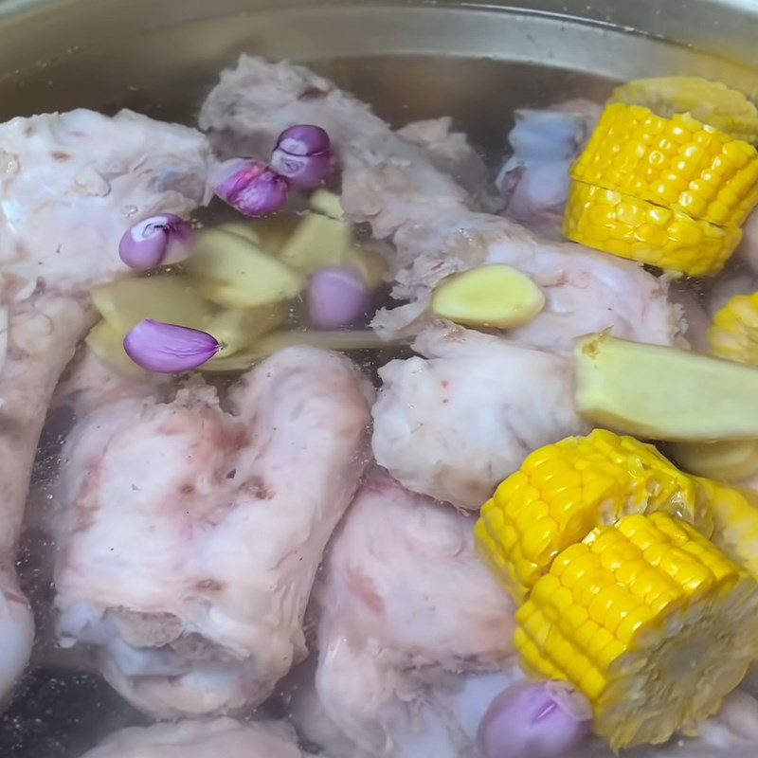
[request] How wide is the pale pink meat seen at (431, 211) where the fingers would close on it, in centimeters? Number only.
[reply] 4.4
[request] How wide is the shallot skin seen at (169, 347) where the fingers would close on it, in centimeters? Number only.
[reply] 1.2
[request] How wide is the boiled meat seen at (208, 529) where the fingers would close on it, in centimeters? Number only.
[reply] 6.4
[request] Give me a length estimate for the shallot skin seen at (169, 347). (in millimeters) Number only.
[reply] 24
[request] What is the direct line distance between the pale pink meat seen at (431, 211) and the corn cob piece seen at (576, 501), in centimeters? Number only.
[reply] 11.1
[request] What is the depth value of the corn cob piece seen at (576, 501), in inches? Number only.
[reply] 11.8
